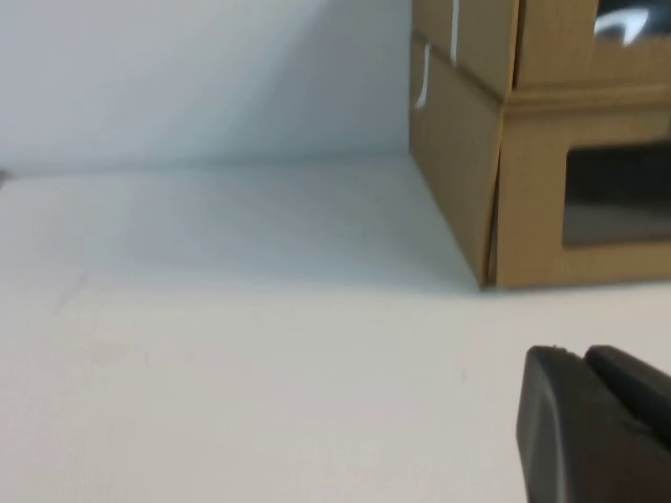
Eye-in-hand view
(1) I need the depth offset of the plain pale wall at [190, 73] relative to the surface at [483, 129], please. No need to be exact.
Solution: 19 cm
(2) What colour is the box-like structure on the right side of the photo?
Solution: The box-like structure is brown.
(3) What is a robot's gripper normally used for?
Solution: Grasping and holding objects
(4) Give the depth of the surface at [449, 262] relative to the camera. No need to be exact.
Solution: 40 cm
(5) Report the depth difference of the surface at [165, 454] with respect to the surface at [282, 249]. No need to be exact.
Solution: -16 cm
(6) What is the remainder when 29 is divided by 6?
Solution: Five
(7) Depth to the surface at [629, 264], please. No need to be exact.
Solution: 37 cm
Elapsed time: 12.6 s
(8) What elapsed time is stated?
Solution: The stated elapsed time is 12.6 s.
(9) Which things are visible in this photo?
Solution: A pale surface, a plain wall, a brown box-like structure with dark openings, and part of a dark gripper are visible.
